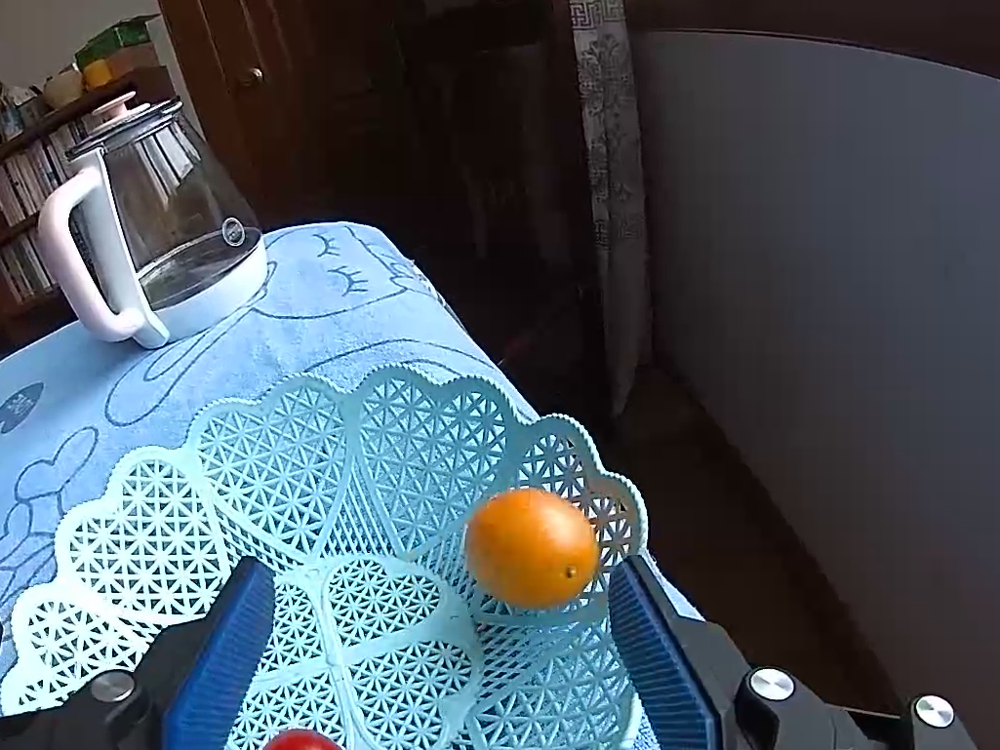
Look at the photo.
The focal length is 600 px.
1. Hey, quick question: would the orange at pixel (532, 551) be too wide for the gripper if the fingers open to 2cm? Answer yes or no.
Yes.
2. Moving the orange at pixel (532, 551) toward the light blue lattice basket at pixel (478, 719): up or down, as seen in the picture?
down
